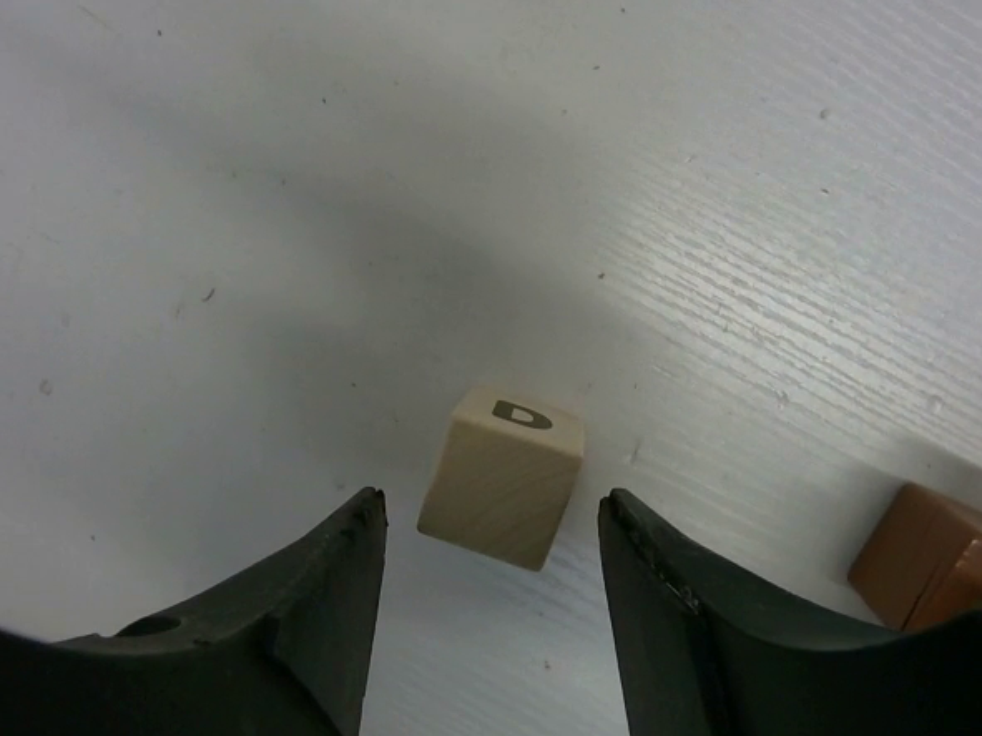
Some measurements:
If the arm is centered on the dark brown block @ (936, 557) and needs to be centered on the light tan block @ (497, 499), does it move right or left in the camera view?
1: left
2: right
1
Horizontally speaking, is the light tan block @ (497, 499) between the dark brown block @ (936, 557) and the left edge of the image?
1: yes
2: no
1
